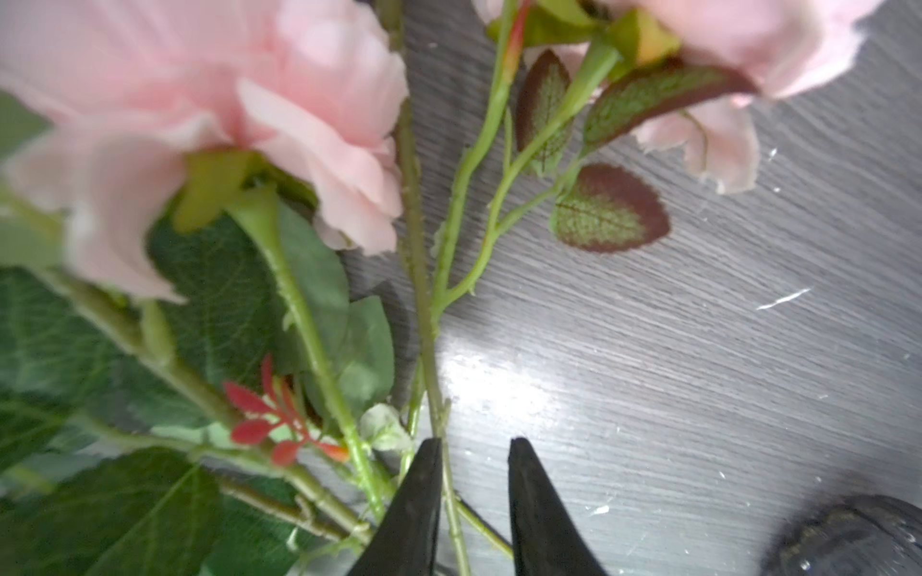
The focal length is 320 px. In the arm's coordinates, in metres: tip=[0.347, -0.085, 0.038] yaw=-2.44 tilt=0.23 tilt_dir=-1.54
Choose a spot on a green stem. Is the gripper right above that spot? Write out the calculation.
Green stem: at (251, 221)
Spot straight below the gripper: (458, 397)
Error right in the picture ≈ -0.047 m
Error up in the picture ≈ 0.066 m
Picture right, in the arm's axes = (cos(yaw), sin(yaw)) = (cos(-2.44), sin(-2.44)) = (-0.764, -0.645)
Picture up, in the arm's axes = (-sin(yaw), cos(yaw)) = (0.645, -0.764)
Move = error right × picture right + error up × picture up = -0.047 × (-0.764, -0.645) + 0.066 × (0.645, -0.764) = (0.078, -0.020) m
New position = tip + move = (0.347, -0.085) + (0.078, -0.020) = (0.425, -0.105) m
Distance to move = √(0.078² + (-0.020)²) = 0.081 m
Lined up (within 0.02 m)? 0.081 ≥ 0.02, so no
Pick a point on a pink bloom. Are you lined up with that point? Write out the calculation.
Pink bloom: at (321, 65)
Spot straight below the gripper: (458, 397)
Error right in the picture ≈ -0.024 m
Error up in the picture ≈ 0.089 m
Picture right, in the arm's axes = (cos(yaw), sin(yaw)) = (cos(-2.44), sin(-2.44)) = (-0.764, -0.645)
Picture up, in the arm's axes = (-sin(yaw), cos(yaw)) = (0.645, -0.764)
Move = error right × picture right + error up × picture up = -0.024 × (-0.764, -0.645) + 0.089 × (0.645, -0.764) = (0.076, -0.053) m
New position = tip + move = (0.347, -0.085) + (0.076, -0.053) = (0.423, -0.138) m
Distance to move = √(0.076² + (-0.053)²) = 0.093 m
Lined up (within 0.02 m)? 0.093 ≥ 0.02, so no
